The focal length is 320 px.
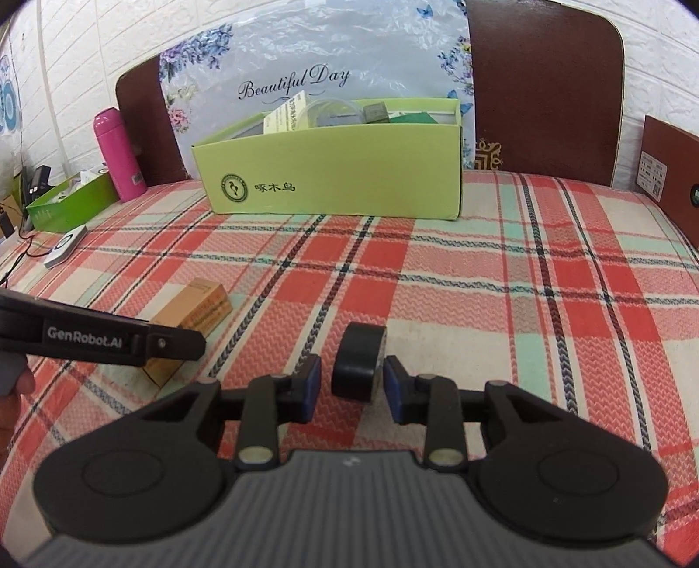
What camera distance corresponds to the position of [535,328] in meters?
0.180

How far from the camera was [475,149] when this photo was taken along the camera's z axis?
37.4cm

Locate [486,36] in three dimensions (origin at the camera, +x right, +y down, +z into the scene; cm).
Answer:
(16.3, -29.3, 27.8)

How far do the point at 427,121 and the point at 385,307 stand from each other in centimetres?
20.0

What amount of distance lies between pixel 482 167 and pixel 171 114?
20.03 inches

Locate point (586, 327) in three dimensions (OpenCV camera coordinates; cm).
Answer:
(15.6, 2.9, 17.1)

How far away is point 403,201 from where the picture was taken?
0.282 metres

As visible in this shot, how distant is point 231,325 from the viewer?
0.213m

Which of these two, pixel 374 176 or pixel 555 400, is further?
pixel 374 176

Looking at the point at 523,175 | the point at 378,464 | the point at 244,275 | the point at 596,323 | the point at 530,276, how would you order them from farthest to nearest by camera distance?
the point at 523,175 > the point at 244,275 > the point at 530,276 > the point at 596,323 > the point at 378,464

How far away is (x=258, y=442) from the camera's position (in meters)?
0.061

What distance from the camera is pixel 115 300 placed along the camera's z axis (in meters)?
0.257

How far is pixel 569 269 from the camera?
0.215 m

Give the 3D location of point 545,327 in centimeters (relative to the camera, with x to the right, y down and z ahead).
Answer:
(12.4, 2.9, 17.9)

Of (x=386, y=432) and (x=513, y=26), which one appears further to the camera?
(x=513, y=26)

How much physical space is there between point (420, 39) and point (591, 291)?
33.4 centimetres

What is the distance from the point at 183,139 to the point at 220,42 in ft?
0.622

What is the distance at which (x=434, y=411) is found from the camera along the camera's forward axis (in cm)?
7.5

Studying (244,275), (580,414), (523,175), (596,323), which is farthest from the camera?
(523,175)

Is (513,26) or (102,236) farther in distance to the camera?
(102,236)

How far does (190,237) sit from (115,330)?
248 mm

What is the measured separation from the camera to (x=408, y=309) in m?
0.208

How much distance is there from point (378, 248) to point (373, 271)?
0.029 metres
